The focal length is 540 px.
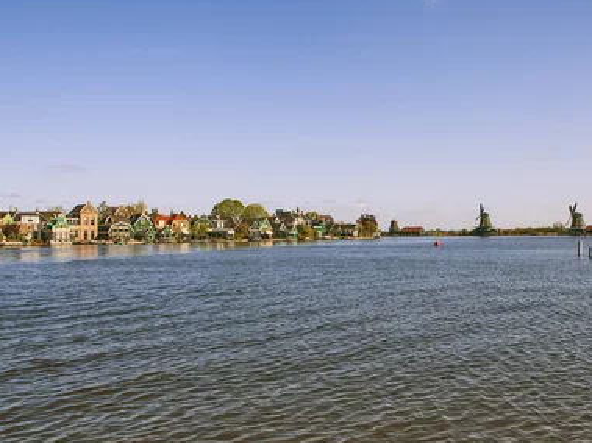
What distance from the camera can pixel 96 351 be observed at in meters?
19.4

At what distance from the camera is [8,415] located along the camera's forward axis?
12673 millimetres

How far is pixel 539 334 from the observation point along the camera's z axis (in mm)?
21891

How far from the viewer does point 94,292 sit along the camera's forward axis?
1519 inches

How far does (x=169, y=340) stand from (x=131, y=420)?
9221mm

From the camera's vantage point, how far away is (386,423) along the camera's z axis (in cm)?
1177

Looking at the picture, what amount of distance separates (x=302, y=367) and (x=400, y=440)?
6238 mm

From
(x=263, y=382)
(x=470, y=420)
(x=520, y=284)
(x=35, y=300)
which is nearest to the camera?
(x=470, y=420)

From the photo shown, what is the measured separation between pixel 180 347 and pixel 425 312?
13.7m

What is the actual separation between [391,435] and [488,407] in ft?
10.1

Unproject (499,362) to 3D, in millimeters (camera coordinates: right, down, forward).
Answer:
(6499, 4530, 17044)

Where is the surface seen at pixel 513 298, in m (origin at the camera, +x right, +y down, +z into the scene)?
(13.83, 4.95, 33.89)

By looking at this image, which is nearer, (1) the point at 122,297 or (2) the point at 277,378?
(2) the point at 277,378

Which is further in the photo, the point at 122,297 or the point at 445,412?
the point at 122,297

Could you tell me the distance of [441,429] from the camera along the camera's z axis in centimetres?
1133

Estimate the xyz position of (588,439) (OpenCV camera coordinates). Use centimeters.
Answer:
(587, 438, 1063)

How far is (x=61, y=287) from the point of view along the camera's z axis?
4194 cm

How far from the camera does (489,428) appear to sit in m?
11.4

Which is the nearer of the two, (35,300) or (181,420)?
(181,420)

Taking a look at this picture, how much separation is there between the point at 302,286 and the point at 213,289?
6.99m

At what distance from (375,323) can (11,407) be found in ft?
51.9

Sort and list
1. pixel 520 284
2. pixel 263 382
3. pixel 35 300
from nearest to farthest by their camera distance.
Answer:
pixel 263 382 < pixel 35 300 < pixel 520 284

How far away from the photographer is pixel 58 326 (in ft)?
81.5
